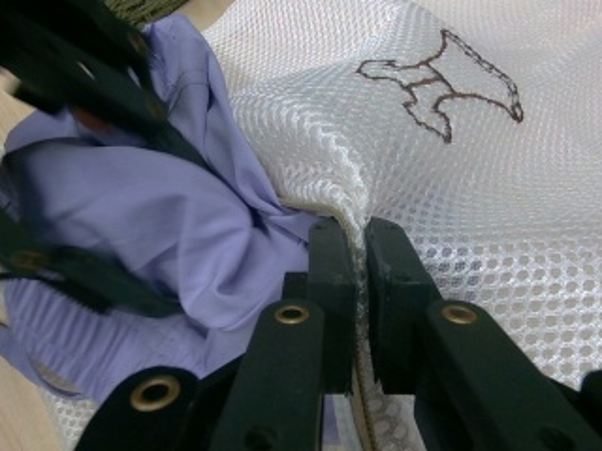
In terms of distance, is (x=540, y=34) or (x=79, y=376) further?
(x=540, y=34)

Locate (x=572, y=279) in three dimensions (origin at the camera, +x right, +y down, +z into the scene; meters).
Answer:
(0.080, 0.016, 0.117)

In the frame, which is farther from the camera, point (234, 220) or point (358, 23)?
point (358, 23)

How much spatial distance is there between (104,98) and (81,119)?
34 millimetres

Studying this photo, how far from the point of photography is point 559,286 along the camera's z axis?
115 millimetres

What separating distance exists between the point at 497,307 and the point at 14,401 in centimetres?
21.7

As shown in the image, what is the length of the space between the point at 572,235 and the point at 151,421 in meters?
0.139

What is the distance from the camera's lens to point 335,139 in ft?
0.385

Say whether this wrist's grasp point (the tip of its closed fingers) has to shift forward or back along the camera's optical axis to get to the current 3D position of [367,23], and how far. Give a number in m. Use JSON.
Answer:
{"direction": "forward", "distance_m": 0.113}

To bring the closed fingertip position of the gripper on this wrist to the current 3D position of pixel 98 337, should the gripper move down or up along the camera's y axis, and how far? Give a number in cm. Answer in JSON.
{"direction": "down", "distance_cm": 3.7}

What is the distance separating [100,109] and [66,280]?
57 mm

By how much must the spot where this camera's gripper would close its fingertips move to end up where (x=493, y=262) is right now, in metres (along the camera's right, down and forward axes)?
(0.043, 0.004, 0.006)

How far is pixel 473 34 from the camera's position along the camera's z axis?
0.745 ft

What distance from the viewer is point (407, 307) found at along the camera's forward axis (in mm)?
75

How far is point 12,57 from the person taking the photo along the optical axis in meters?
0.115

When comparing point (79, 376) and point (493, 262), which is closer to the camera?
point (493, 262)

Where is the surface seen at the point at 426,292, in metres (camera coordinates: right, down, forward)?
(0.023, 0.012, 0.074)

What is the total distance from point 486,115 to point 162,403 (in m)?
0.191

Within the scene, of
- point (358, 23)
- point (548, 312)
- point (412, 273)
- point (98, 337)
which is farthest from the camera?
point (358, 23)

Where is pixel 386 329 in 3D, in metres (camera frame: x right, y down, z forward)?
(0.016, 0.020, 0.076)

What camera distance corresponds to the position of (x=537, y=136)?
19.5cm

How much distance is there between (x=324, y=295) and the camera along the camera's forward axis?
78 mm

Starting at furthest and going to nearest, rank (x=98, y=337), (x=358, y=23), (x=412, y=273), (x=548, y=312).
(x=358, y=23) > (x=98, y=337) > (x=548, y=312) > (x=412, y=273)

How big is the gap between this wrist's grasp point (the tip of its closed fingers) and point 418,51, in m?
0.137

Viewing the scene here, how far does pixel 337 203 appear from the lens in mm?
108

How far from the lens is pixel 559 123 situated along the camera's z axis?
202 mm

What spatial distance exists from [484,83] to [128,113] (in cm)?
17.1
